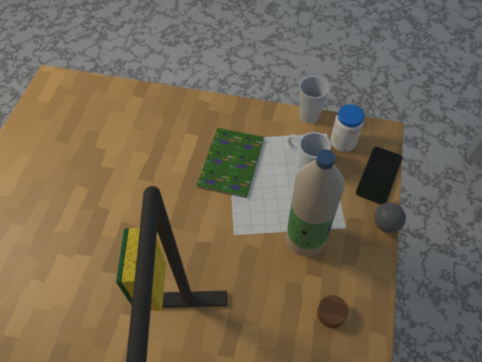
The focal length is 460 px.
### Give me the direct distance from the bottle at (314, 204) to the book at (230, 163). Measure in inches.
Approx. 14.0 in

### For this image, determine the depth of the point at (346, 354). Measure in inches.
Approx. 35.2 in

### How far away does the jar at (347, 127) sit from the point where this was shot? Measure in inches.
Approx. 42.1 in

